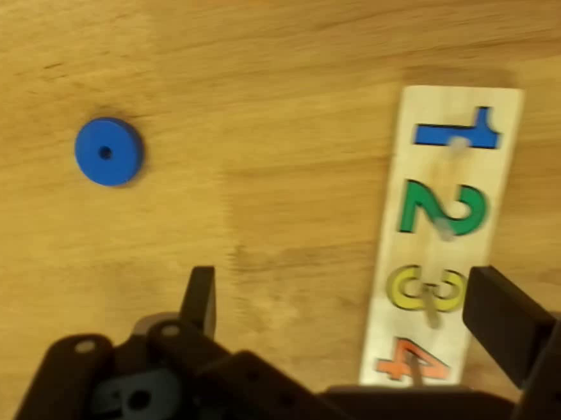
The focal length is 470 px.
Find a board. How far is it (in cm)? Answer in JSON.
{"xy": [456, 128], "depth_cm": 23.1}
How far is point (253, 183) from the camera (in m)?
0.26
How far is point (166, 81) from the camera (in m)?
0.25
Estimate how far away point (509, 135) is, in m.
0.23
